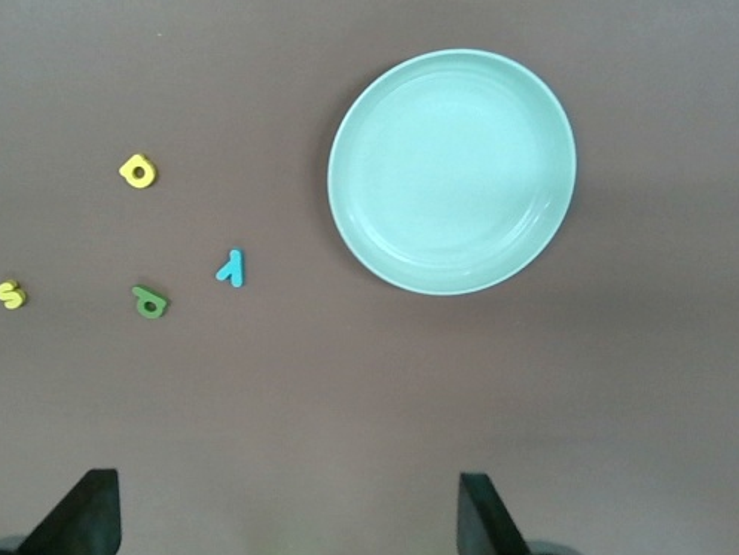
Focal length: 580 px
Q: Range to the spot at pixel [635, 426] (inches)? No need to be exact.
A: That's 23 inches.
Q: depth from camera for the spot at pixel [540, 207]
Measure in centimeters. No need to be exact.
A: Depth: 49 centimeters.
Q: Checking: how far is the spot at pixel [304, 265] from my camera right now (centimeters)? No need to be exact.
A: It's 51 centimeters away.
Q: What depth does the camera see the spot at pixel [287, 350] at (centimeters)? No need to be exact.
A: I'd say 54 centimeters.
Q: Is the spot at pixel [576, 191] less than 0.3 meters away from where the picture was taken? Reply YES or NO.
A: NO
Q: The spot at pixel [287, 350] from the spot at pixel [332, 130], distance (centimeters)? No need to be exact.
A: Estimated: 21 centimeters.
